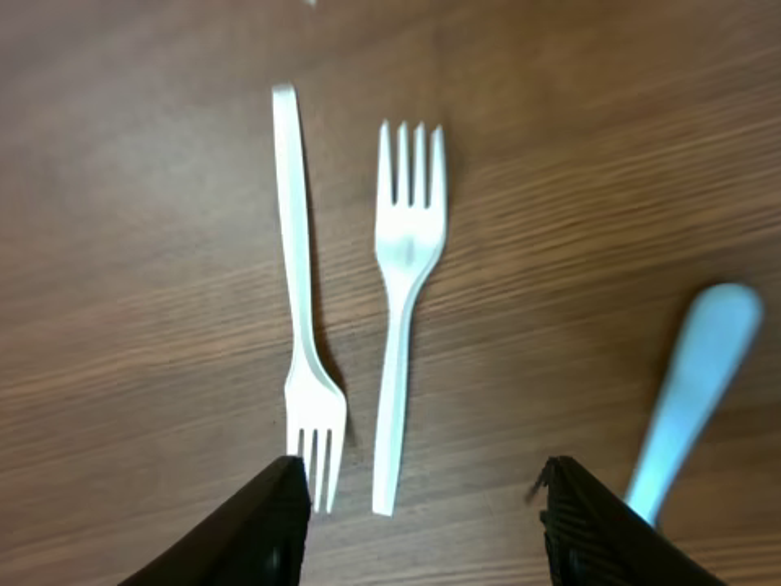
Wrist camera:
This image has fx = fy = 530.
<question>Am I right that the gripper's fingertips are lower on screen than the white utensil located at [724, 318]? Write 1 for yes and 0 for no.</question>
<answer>1</answer>
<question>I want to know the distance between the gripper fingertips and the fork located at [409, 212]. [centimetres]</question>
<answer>12.5</answer>
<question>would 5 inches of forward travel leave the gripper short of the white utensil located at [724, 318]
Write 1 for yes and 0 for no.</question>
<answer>0</answer>
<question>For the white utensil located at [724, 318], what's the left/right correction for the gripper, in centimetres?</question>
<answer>10.7 to the right</answer>
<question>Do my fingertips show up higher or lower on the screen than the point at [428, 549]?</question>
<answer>higher</answer>
